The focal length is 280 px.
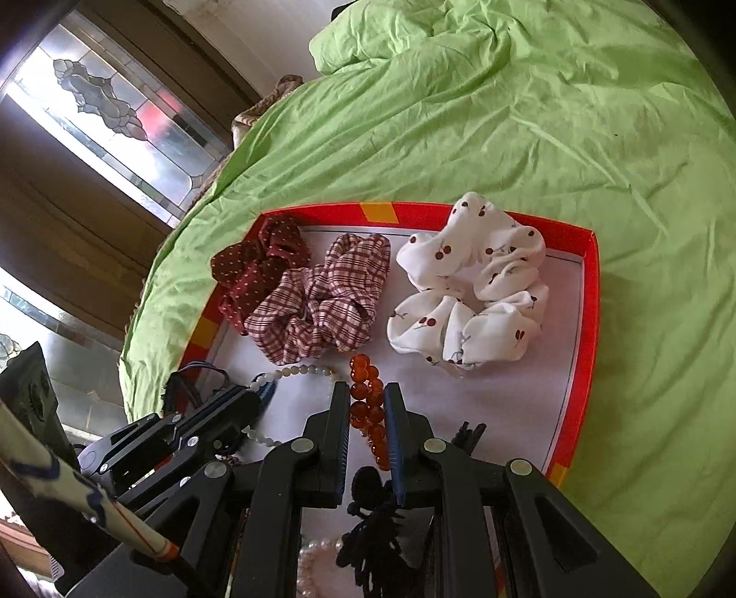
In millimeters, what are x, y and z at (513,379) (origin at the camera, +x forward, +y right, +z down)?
(121, 73, 30)

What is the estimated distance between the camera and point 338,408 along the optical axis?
10.1 cm

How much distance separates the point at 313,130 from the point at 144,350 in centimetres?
39.6

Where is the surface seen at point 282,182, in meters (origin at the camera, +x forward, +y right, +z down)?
(0.305, -0.098, -0.164)

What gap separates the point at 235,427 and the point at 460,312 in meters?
0.126

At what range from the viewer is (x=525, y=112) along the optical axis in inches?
7.61

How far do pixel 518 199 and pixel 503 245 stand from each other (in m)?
0.083

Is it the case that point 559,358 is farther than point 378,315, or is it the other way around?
point 378,315

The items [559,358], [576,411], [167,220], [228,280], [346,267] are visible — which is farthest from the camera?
[167,220]

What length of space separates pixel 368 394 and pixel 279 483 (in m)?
0.065

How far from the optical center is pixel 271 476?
0.063m

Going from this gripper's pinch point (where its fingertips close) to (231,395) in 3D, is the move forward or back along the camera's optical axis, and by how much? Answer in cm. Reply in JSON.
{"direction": "forward", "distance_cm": 1.9}

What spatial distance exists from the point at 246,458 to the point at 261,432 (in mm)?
24

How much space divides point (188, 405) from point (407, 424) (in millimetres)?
212

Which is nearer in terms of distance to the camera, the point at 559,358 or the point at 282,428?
the point at 559,358

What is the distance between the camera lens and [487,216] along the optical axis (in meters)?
0.119

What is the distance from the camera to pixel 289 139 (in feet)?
1.150

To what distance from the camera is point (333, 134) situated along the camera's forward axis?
298 millimetres

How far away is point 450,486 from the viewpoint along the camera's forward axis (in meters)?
0.060

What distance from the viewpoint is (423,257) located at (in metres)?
0.121

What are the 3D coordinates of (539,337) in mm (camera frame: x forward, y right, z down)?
(122, 88, 10)

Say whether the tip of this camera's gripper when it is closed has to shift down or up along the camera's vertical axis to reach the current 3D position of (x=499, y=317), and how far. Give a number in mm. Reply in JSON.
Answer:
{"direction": "up", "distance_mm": 36}

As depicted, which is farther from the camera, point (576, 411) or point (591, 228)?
point (591, 228)

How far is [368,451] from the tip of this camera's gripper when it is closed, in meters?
0.035

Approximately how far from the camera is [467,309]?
0.112m

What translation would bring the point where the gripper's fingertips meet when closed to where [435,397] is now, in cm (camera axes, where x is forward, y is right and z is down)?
(0.5, 3.5, 0.4)

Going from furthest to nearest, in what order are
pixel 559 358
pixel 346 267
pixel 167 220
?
pixel 167 220
pixel 346 267
pixel 559 358
